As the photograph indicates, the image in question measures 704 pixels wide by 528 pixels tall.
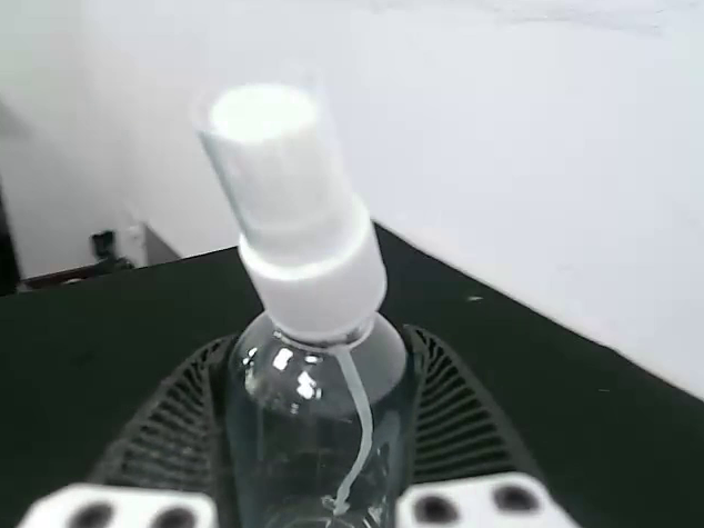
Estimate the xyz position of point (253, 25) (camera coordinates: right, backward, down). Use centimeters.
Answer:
(-12.4, -63.0, -30.0)

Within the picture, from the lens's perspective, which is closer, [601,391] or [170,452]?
[170,452]

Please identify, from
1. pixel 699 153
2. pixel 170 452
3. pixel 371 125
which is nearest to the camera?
pixel 170 452

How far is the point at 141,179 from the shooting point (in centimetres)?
116.0

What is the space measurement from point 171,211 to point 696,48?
0.983 metres

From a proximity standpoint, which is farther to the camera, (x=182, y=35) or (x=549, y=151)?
(x=182, y=35)

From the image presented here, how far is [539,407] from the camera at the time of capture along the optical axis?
314mm

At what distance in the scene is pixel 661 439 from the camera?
296 mm

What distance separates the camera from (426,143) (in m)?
0.471

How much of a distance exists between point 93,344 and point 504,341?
28.3cm

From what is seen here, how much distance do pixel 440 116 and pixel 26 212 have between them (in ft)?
4.635

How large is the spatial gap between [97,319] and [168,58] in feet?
2.135

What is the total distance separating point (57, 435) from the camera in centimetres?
26.6

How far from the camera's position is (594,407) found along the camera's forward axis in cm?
31.7

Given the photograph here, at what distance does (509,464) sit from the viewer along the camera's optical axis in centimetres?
8.5

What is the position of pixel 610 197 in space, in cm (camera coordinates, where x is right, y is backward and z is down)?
(18.2, -36.0, -4.7)

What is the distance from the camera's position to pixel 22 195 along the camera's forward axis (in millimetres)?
1409
